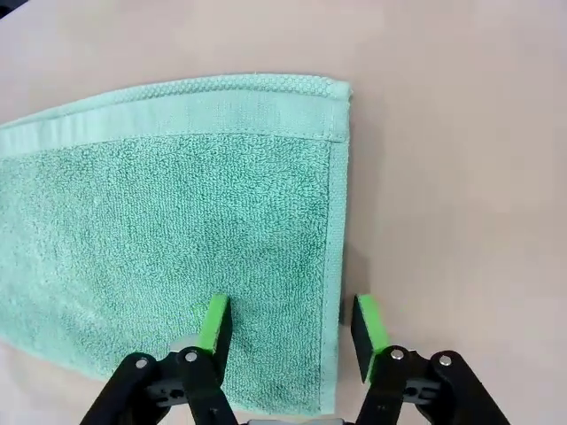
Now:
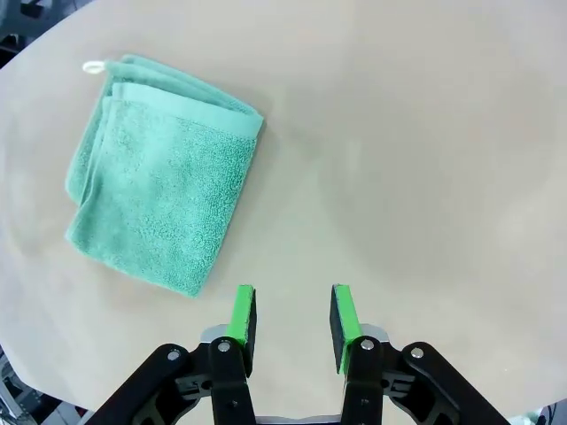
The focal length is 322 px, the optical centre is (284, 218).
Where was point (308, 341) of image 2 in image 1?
out of view
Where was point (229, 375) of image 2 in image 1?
on the gripper
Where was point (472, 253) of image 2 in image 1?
out of view
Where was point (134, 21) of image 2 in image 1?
[27, 67]
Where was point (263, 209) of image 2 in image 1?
hidden
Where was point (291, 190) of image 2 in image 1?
hidden
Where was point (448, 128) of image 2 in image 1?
[455, 338]
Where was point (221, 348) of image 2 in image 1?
on the gripper
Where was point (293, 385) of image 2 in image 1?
out of view
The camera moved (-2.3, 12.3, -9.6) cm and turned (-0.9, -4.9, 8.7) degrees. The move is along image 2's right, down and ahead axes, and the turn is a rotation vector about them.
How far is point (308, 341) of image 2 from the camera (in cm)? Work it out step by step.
In image 1: out of view, so can't triangulate
Depth ≈ 31.6 cm
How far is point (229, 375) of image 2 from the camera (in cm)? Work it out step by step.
In image 1: it moves with the camera, so can't triangulate
Depth ≈ 8.9 cm
